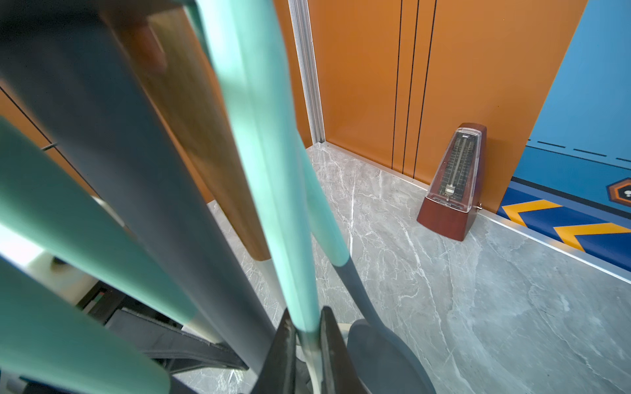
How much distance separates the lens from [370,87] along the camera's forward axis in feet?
2.024

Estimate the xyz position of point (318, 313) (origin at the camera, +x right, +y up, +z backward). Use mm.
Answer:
(3, -41, -81)

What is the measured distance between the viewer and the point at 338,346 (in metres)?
0.073

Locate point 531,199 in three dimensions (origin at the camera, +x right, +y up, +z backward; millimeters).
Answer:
(438, -13, -434)

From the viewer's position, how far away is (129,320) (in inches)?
4.88

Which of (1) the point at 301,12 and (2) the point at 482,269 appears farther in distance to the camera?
(1) the point at 301,12

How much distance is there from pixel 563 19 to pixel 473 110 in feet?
0.511

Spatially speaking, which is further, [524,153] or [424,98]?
[424,98]

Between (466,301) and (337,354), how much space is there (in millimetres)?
399

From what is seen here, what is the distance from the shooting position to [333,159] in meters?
0.758

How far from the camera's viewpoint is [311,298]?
75 millimetres

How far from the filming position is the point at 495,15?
357mm

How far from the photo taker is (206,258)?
0.070m

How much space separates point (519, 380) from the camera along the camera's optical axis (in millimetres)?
282

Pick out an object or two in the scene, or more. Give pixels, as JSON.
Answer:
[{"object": "spatula", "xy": [260, 154]}]

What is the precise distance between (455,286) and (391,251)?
116 millimetres

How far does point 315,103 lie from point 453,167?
559 mm

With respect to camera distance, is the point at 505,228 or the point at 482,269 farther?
the point at 505,228
